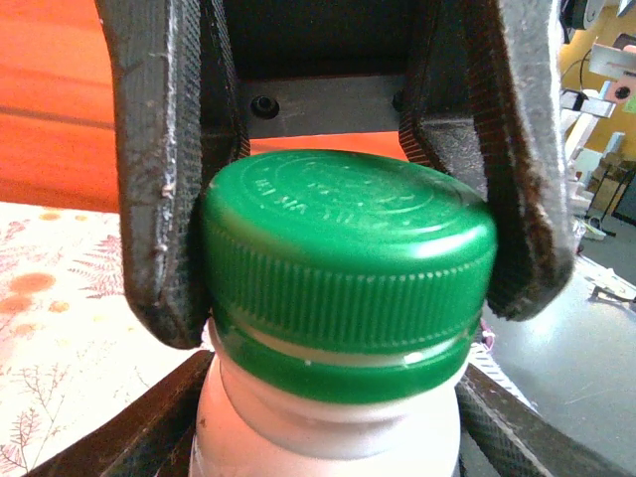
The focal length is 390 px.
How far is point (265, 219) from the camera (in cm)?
5.3
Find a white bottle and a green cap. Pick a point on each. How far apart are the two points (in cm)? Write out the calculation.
White bottle: pixel (328, 427), depth: about 6.0 cm
Green cap: pixel (349, 248), depth: about 4.8 cm
Gap across the image: about 2.8 cm
Depth gap = 6.0 - 4.8 = 1.2 cm
Distance = sqrt(gap across the image^2 + depth gap^2) = sqrt(2.8^2 + 1.2^2) = 3.0 cm
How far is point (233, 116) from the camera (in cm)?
9.5
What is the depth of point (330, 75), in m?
0.103
